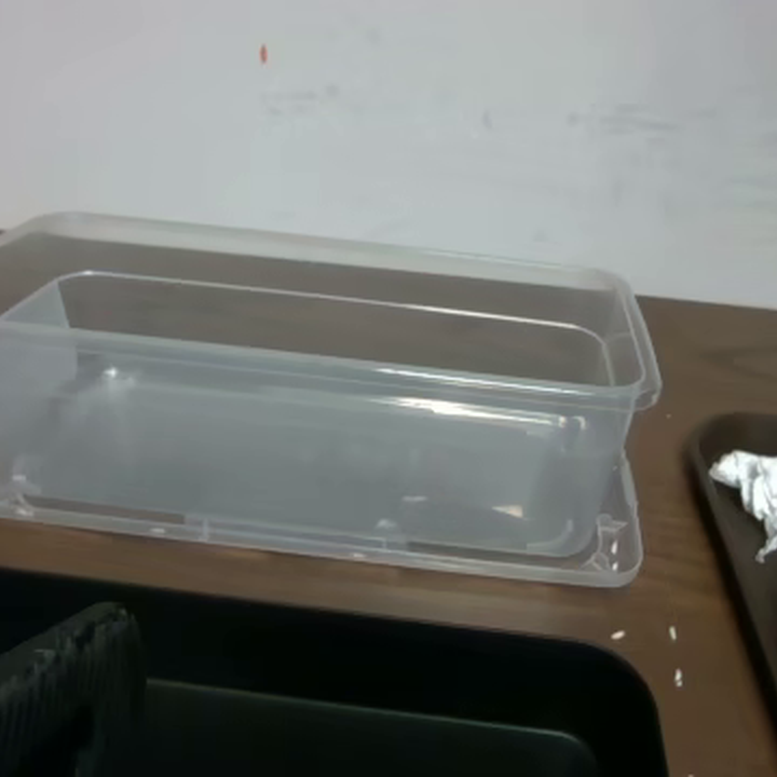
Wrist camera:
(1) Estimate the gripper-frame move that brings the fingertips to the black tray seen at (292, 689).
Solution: left 6.3 centimetres, then down 14.3 centimetres, then forward 11.4 centimetres
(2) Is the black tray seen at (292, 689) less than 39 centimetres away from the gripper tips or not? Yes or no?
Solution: yes
